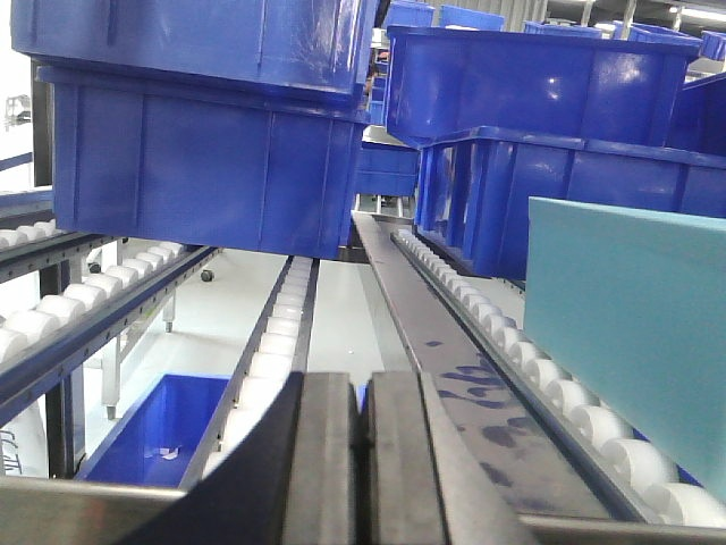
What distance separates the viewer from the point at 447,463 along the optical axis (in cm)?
8.1

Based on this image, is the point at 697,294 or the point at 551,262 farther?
the point at 551,262

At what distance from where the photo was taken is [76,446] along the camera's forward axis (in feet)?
3.878

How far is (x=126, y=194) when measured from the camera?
0.627 meters

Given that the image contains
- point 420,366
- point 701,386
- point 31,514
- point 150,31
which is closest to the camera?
point 31,514

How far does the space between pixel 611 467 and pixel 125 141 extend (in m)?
0.540

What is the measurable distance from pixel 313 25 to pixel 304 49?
26 mm

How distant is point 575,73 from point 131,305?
2.296 ft

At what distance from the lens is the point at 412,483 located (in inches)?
3.00

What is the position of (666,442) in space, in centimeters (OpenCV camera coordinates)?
(15.2, 9.3, 27.0)

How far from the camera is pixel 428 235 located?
92.5cm

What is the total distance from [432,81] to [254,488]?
2.895ft

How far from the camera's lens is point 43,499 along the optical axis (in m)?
0.179

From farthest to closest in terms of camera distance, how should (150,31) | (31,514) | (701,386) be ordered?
1. (150,31)
2. (701,386)
3. (31,514)

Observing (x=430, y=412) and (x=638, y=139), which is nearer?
(x=430, y=412)

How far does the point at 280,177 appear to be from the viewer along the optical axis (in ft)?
2.062

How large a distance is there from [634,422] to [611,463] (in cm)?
3.4

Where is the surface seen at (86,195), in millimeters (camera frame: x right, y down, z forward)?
(-285, -57, 613)

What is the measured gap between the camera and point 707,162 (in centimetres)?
63.8

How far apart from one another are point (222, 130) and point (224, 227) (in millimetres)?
111

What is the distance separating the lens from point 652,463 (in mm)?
267

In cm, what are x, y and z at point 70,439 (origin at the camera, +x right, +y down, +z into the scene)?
(-56.4, 38.9, 114.6)

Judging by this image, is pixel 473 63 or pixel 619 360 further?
pixel 473 63
